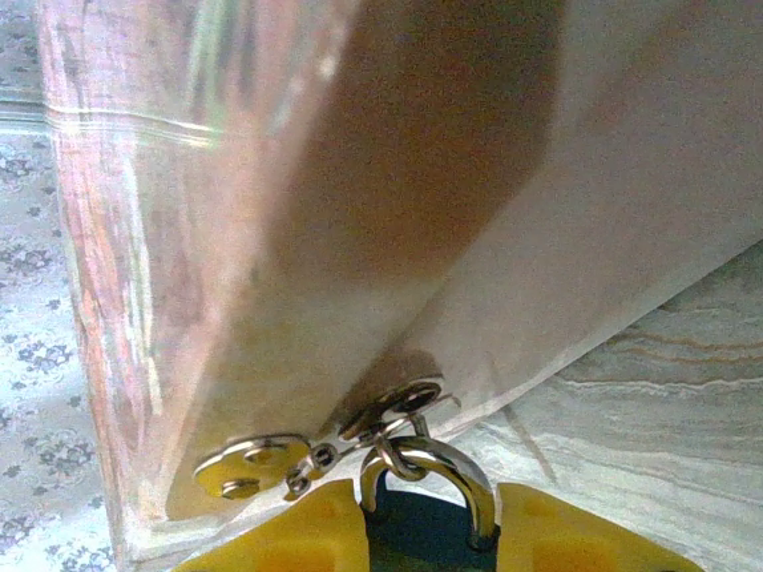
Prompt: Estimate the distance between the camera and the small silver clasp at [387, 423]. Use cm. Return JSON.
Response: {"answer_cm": 9}

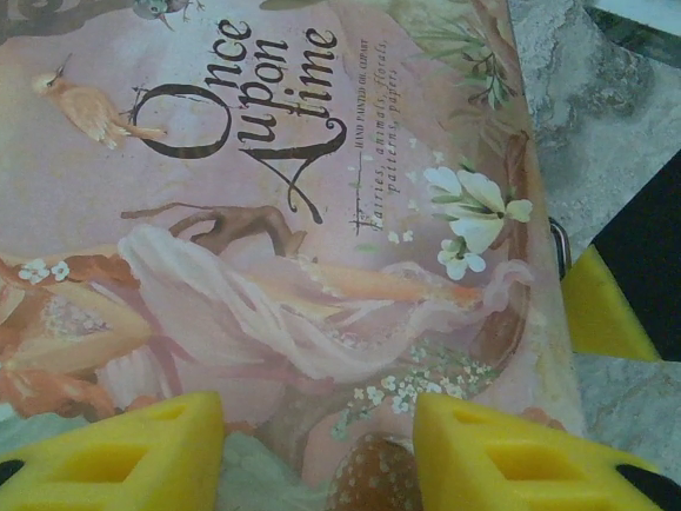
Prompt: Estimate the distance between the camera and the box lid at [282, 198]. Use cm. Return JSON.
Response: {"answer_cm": 12}

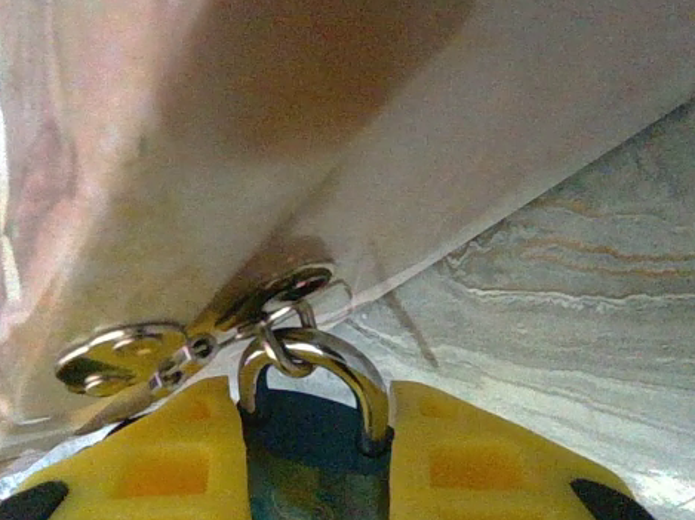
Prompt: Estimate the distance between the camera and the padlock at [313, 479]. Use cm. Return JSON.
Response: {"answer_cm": 8}

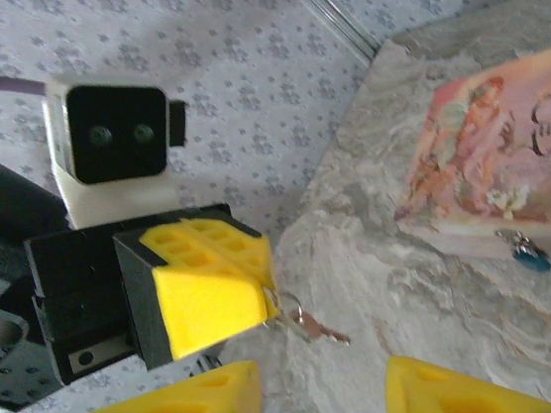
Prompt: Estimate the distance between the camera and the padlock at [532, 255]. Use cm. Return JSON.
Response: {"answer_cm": 32}

